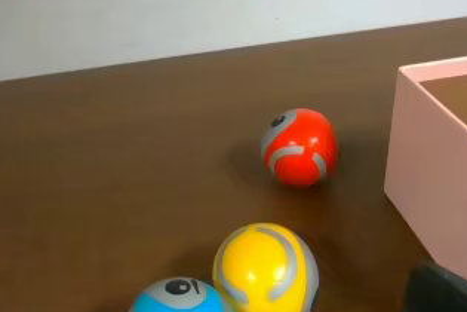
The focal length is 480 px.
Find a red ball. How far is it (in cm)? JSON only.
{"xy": [298, 146], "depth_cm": 34.9}
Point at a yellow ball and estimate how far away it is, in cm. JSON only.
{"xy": [264, 262], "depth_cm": 25.0}
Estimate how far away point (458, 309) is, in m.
0.077
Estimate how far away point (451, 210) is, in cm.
27.6
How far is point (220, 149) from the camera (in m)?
0.436
